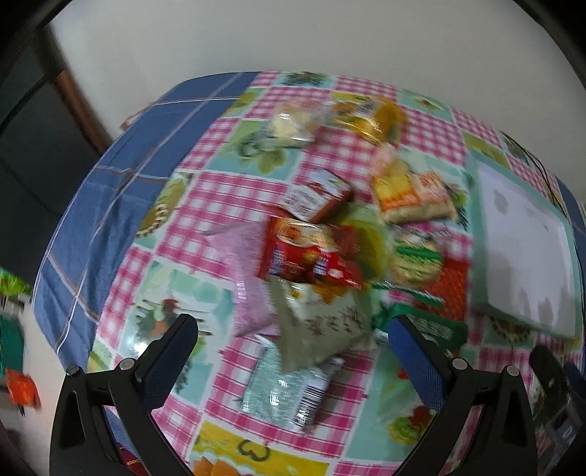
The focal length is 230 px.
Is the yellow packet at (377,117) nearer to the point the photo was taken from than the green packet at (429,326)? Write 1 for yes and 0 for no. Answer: 0
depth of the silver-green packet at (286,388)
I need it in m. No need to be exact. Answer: approx. 0.14m
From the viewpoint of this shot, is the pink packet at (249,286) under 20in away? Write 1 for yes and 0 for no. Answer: 1
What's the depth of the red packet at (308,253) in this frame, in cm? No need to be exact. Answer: approx. 16cm
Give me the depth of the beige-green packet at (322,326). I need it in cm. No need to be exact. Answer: approx. 15cm
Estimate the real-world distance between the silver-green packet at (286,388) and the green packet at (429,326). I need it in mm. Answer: approx. 107mm
